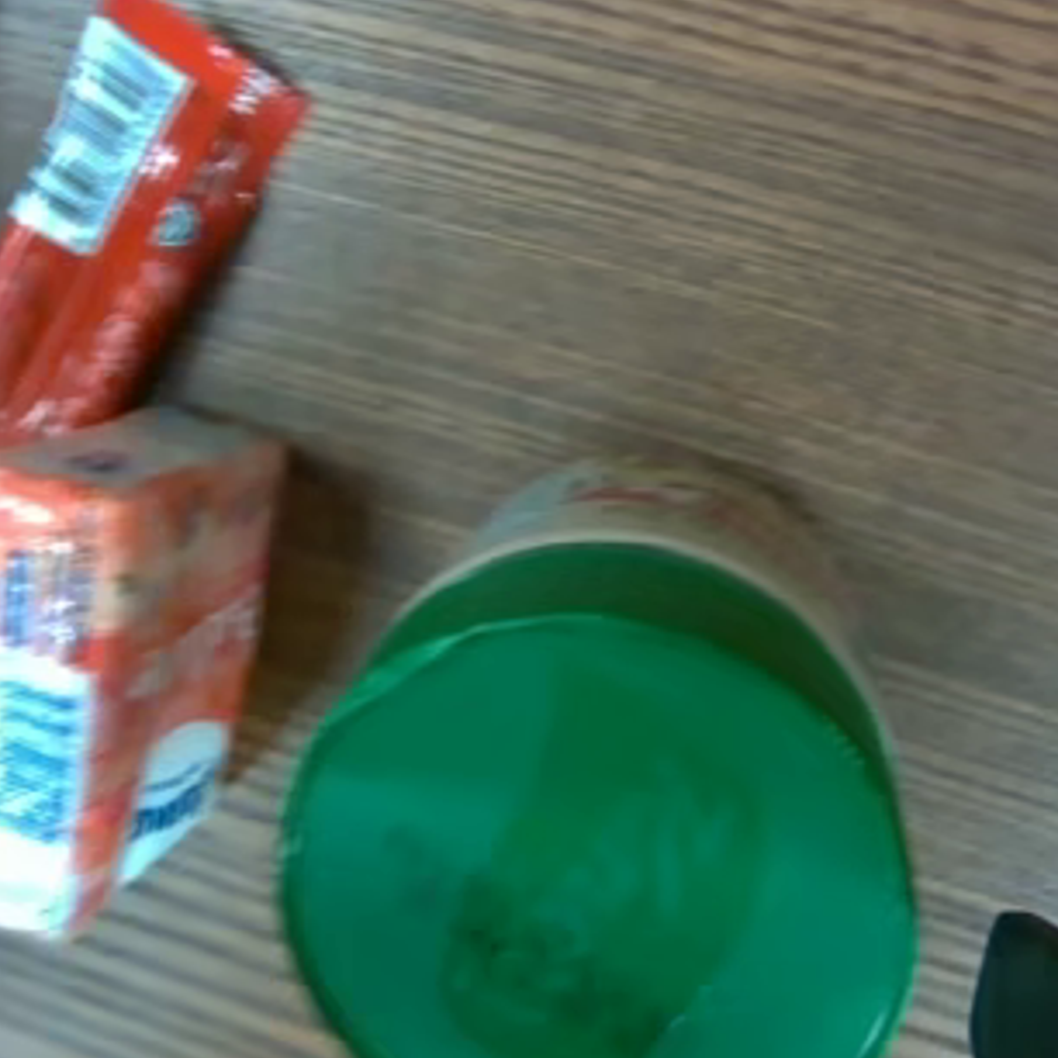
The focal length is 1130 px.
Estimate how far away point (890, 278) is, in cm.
16.6
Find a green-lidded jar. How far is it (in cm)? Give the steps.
Location: (603, 883)
Endpoints: (285, 879), (891, 775)
Span in the image = sqrt((891 - 285)^2 + (879 - 775)^2) = 615 px
True span ≈ 6.2 cm
Depth = focal length * true span / span in the image = 1130 * 6.2 / 615 = 11.4 cm
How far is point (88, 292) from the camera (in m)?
0.179
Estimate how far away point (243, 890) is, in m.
0.223
